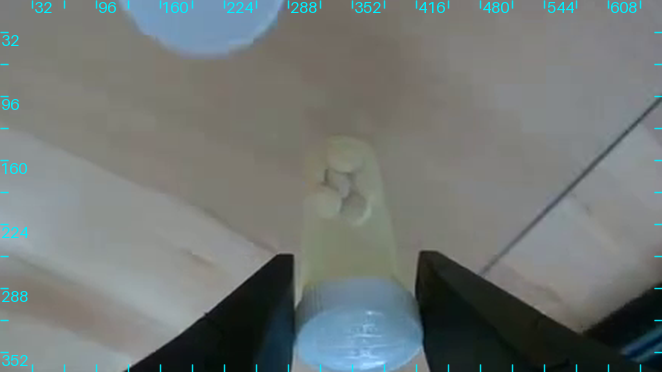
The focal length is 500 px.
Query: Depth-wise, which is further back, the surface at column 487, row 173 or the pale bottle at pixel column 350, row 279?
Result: The surface at column 487, row 173
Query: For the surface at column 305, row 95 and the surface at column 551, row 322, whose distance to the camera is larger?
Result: The surface at column 305, row 95
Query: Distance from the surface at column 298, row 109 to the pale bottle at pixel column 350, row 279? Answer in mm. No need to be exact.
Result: Around 68 millimeters
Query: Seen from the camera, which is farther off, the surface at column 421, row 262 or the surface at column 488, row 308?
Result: The surface at column 421, row 262
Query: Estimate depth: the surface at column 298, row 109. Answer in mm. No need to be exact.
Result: Around 150 millimeters
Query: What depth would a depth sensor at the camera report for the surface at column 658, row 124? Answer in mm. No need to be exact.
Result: Around 216 millimeters
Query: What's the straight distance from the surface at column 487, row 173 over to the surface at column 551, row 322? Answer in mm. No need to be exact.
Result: Around 101 millimeters
